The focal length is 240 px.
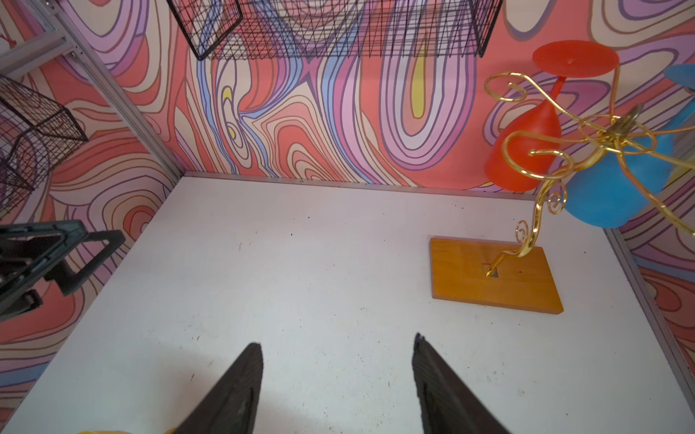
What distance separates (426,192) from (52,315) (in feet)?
3.044

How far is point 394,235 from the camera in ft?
1.870

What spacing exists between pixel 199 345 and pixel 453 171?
2.217 ft

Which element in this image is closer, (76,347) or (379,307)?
(379,307)

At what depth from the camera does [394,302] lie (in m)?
0.484

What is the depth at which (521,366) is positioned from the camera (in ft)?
1.309

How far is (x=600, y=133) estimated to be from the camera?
0.237m

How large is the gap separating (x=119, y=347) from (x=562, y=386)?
811mm

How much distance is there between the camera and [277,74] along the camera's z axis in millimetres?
528

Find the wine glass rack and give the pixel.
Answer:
[602, 131]

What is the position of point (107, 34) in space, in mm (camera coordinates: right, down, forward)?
(-490, -372, 529)

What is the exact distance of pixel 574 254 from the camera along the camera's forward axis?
1.619ft

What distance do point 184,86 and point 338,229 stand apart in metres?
0.497

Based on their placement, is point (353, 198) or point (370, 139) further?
point (353, 198)

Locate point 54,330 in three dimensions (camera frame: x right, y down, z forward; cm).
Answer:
(-63.9, 24.4, 55.6)

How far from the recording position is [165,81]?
0.591 metres

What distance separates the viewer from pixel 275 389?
1.398ft
